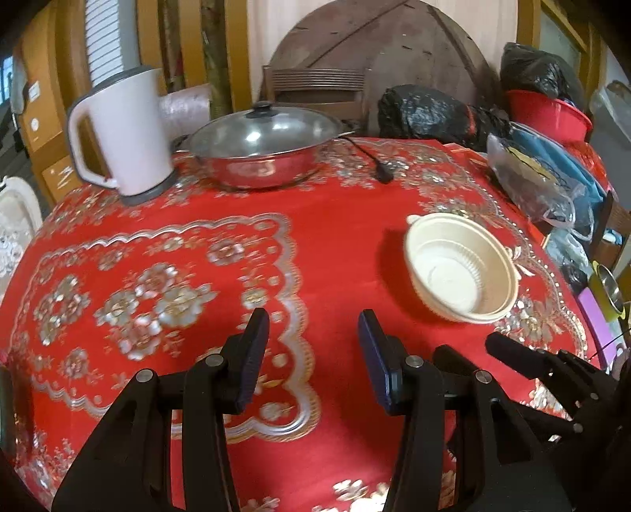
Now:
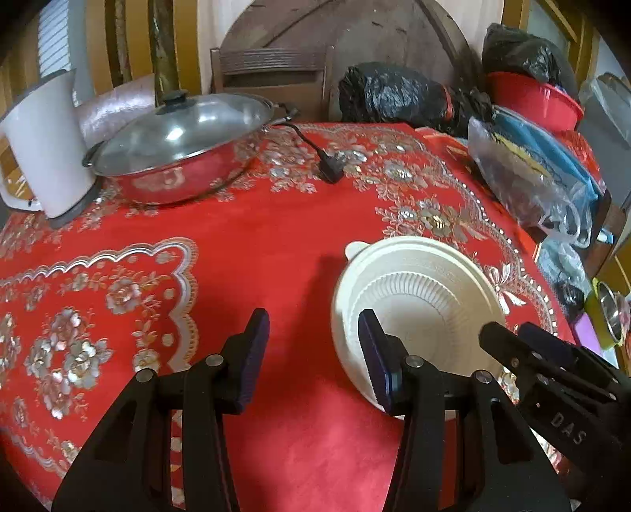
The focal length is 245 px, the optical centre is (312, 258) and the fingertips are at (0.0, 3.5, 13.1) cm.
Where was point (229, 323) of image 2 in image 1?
[326, 269]
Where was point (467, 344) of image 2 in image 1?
[493, 298]
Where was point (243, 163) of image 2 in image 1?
[318, 164]
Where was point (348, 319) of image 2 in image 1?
[413, 267]
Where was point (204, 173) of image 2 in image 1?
[291, 168]
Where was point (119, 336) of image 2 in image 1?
[224, 281]
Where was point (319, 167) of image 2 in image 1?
[375, 171]
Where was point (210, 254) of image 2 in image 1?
[303, 224]
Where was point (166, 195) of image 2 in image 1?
[258, 181]
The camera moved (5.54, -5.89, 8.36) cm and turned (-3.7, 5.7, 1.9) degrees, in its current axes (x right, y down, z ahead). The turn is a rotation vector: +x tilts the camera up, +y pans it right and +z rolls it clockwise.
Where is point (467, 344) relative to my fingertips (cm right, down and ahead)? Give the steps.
In image 1: (493, 298)
Lens distortion: too large to triangulate
Depth: about 17.0 cm
Right of the camera: about 13.4 cm
Down from the camera: about 7.4 cm
From the fingertips = (right, down, depth) - fingertips = (13.4, 7.4, 17.0) - (0.0, 3.5, 13.1) = (13.4, 3.9, 3.9) cm
Would the fingertips close on that exact spot? no
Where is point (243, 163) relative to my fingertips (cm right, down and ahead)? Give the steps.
In image 1: (318, 164)
Lens distortion: too large to triangulate
Depth: about 28.4 cm
Right of the camera: about -8.7 cm
Down from the camera: about -12.0 cm
From the fingertips = (right, down, depth) - fingertips = (-8.7, -12.0, 28.4) - (0.0, 3.5, 13.1) = (-8.7, -15.5, 15.3) cm
Would the fingertips close on that exact spot? no
